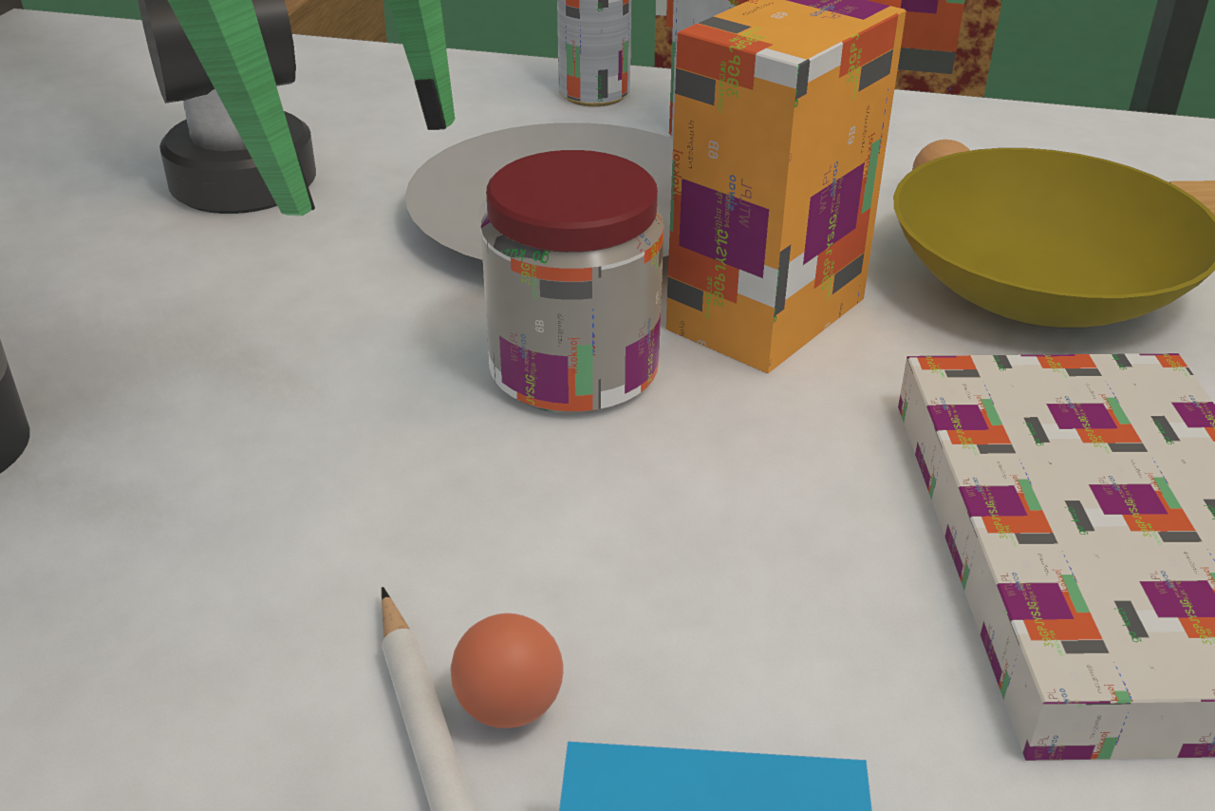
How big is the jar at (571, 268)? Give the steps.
Real span: about 12.7 cm
Edge pixels: (571, 150), (571, 413)
Apparent span = 413 - 150 = 263 px
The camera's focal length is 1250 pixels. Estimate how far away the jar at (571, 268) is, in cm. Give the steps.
Distance = focal length * real span / apparent span = 1250 * 12.7 / 263 = 60.4 cm
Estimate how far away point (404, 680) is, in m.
0.457
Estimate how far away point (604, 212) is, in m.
0.558
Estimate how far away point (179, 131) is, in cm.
79.5
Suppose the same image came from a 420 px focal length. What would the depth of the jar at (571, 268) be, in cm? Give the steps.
Distance = focal length * real span / apparent span = 420 * 12.7 / 263 = 20.3 cm
